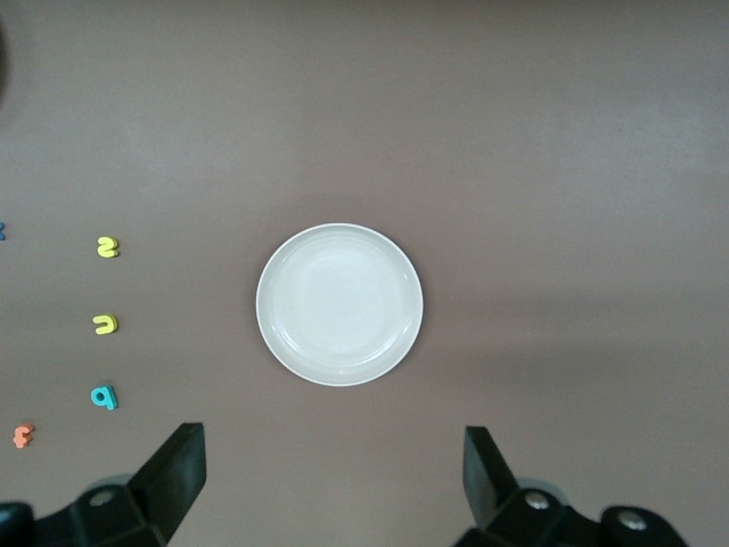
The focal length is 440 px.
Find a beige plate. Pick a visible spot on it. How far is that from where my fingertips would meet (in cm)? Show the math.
Where the fingertips would meet: pixel (338, 435), depth ≈ 16.4 cm
Beige plate: pixel (340, 304), depth ≈ 54.3 cm
Ahead = object depth - fingertip depth = 54.3 - 16.4 = 37.9 cm
Right of the fingertips ≈ -2.3 cm
Down from the fingertips ≈ -2.3 cm
Straight-line distance = √(ahead² + right² + down²) = √(37.9² + (-2.3)² + (-2.3)²) = 38.0 cm
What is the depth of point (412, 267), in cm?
54.0
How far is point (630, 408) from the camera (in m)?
0.564
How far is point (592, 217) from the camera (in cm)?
52.9
